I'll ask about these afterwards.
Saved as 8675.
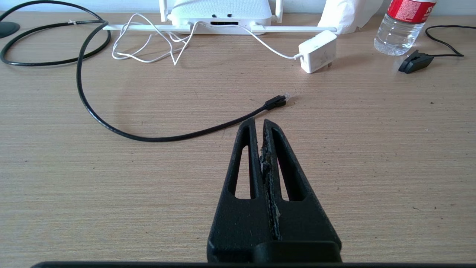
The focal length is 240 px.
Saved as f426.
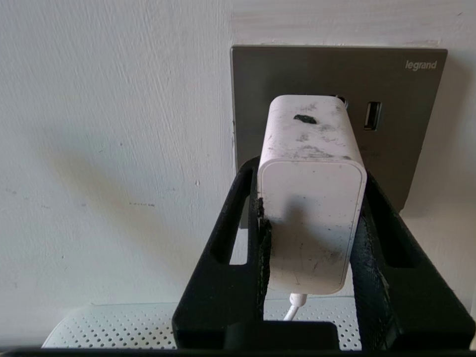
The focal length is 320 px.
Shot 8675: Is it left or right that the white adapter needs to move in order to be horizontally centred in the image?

left

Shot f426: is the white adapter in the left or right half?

right

